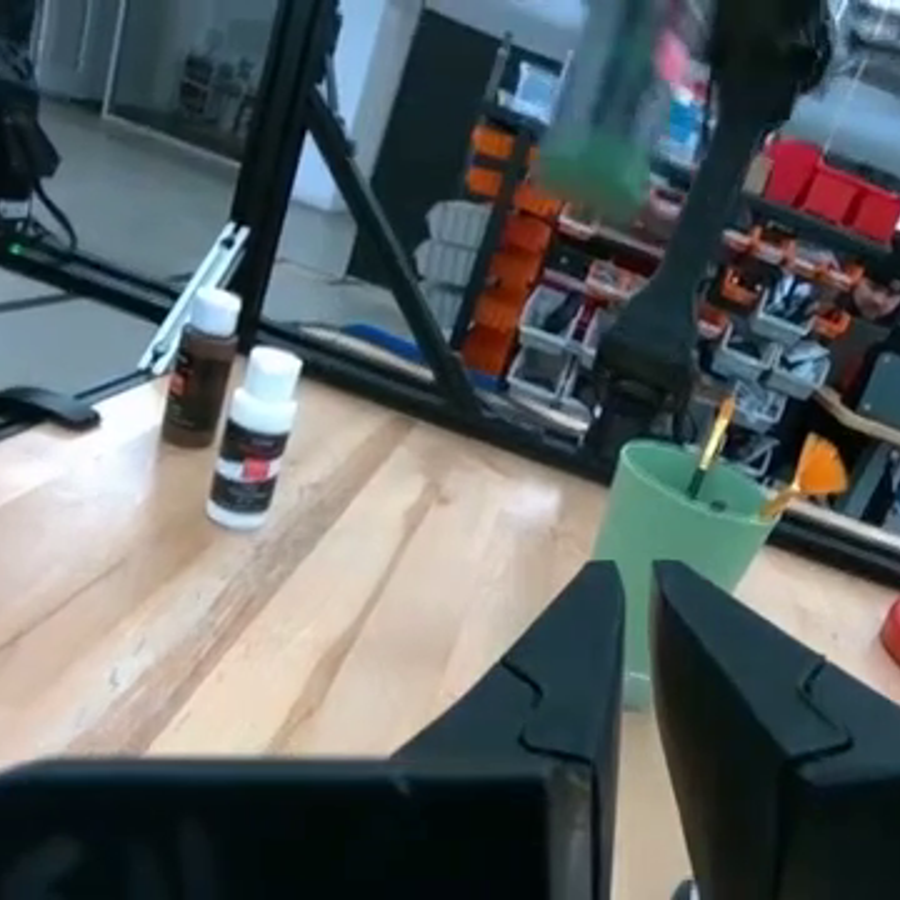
- Could you work out the distance between the green cup located at (658,526) and the brown bottle located at (208,346)? Measure in centimeters. No need to be exact. Reply in plain English.
- Estimated: 30cm.
- Give me the longest visible dimension of the white-capped bottle located at (263,408). Measure in centimeters. No need to be exact. Reply in plain English.
- 10cm.
- Does the brown bottle located at (208,346) or the green cup located at (658,526) sit farther from the camera? Reply in plain English.
- The more distant is the brown bottle.
- The white-capped bottle located at (263,408) — how wide is it in reality? Measure in centimeters. No need to be exact. Reply in plain English.
- 3cm, roughly.
